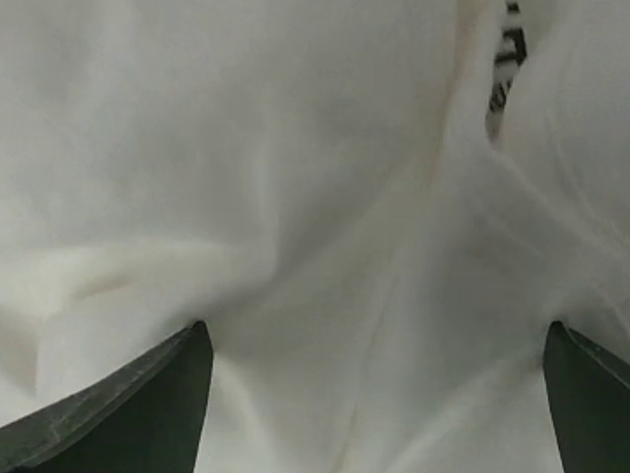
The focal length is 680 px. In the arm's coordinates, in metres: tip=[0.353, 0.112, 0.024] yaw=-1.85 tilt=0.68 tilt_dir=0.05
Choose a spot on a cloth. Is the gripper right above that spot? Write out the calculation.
Cloth: pixel (164, 77)
Going straight down, the gripper lands at: (380, 338)
Offset right in the picture ≈ -0.042 m
Offset up in the picture ≈ 0.058 m
Picture right, in the arm's axes = (cos(yaw), sin(yaw)) = (cos(-1.85), sin(-1.85)) = (-0.276, -0.961)
Picture up, in the arm's axes = (-sin(yaw), cos(yaw)) = (0.961, -0.276)
Move = offset right × picture right + offset up × picture up = -0.042 × (-0.276, -0.961) + 0.058 × (0.961, -0.276) = (0.067, 0.024) m
Goal = tip + move = (0.353, 0.112) + (0.067, 0.024) = (0.420, 0.136) m
Distance to move = √(0.067² + 0.024²) = 0.071 m
Lined up (within 0.02 m)? 0.071 ≥ 0.02, so no
